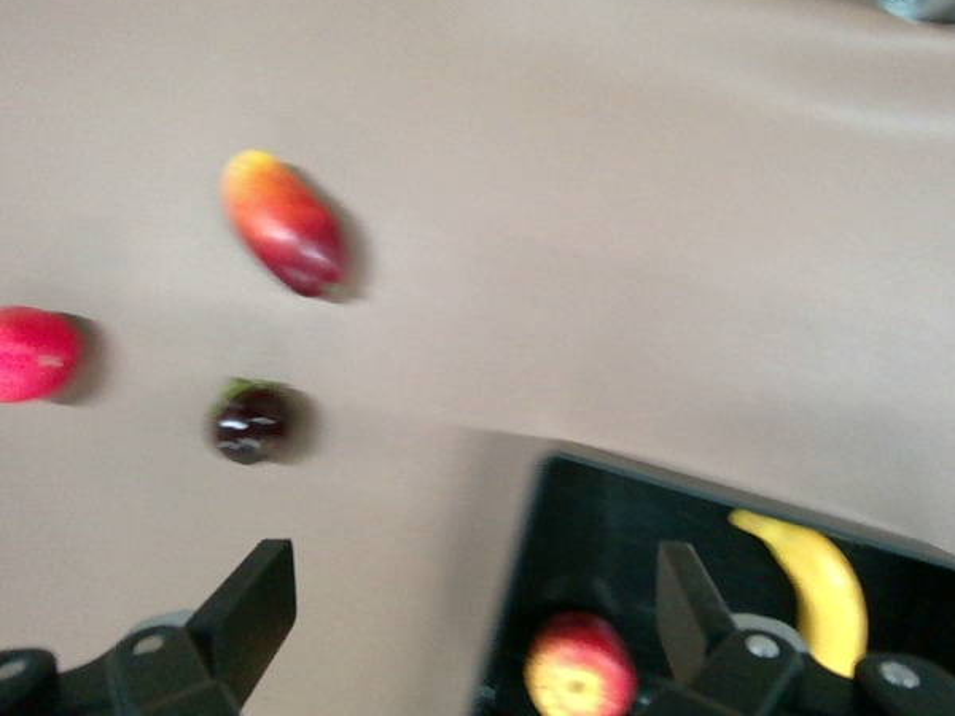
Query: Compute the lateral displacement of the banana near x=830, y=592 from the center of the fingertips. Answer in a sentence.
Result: The lateral shift required before the jaws line up with the banana near x=830, y=592 is 23.0 centimetres right.
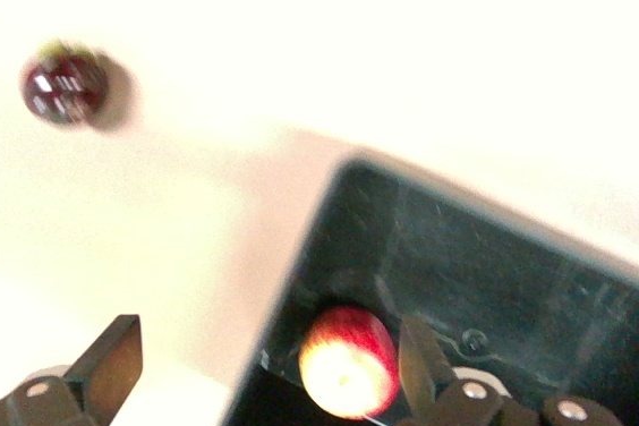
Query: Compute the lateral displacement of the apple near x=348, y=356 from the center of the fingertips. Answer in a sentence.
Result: The lateral shift required before the jaws line up with the apple near x=348, y=356 is 4.5 centimetres right.
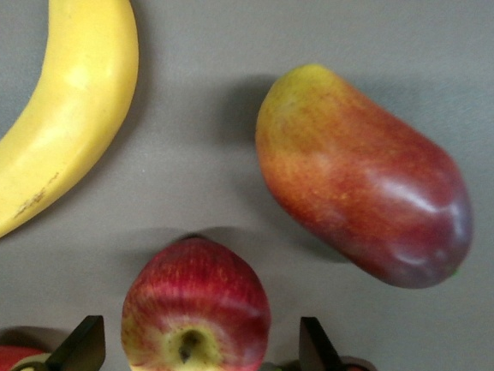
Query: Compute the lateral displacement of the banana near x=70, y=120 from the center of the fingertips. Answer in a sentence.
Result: The lateral shift required before the jaws line up with the banana near x=70, y=120 is 5.5 centimetres left.
